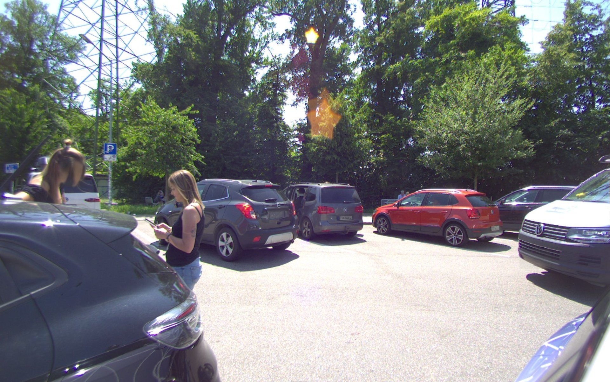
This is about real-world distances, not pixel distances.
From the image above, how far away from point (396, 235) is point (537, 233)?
5.02m

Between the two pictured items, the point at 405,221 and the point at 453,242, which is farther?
the point at 405,221

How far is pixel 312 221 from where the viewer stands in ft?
29.5

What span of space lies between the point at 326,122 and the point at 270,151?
10.8 m

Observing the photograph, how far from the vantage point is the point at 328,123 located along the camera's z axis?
18.4 m

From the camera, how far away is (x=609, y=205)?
4446 mm

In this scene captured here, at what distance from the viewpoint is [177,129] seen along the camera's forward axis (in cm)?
1911

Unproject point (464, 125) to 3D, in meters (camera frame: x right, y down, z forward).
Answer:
(8.23, -2.99, 15.82)

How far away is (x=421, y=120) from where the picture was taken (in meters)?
23.0

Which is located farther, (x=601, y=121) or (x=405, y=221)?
(x=601, y=121)

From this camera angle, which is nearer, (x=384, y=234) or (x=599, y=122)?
(x=384, y=234)

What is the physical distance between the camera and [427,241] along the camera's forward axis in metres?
8.89

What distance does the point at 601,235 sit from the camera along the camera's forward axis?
4.20m

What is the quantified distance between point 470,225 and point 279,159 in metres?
22.2

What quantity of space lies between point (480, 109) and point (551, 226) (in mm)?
16269

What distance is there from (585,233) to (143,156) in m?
18.4

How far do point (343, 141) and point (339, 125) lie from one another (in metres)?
1.07

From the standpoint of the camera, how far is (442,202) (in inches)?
343

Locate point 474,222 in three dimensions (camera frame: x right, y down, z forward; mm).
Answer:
(4397, 857, 7969)

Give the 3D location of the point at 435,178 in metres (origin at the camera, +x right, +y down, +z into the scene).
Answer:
(10.10, -0.61, 23.62)

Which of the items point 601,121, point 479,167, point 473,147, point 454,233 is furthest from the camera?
point 601,121

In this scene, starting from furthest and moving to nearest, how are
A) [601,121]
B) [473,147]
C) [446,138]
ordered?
[601,121] > [446,138] > [473,147]

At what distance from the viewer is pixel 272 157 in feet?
91.2
